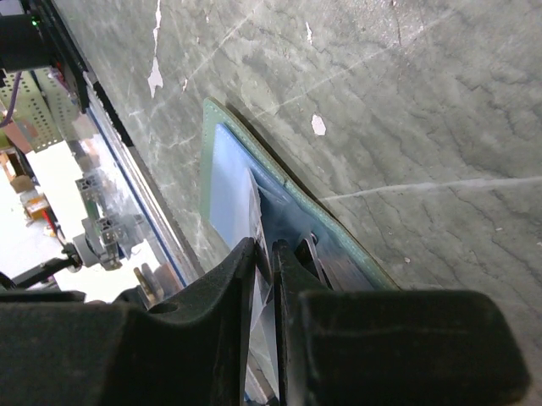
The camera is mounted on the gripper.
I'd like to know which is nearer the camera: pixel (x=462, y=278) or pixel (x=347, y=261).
Pixel (x=462, y=278)

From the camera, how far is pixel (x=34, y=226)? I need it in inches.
~101.0 in

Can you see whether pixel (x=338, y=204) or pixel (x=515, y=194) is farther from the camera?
Pixel (x=338, y=204)

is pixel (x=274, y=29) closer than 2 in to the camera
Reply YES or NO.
NO

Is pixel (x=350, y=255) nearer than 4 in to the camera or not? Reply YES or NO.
NO

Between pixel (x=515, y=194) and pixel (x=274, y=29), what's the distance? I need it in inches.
~3.6 in

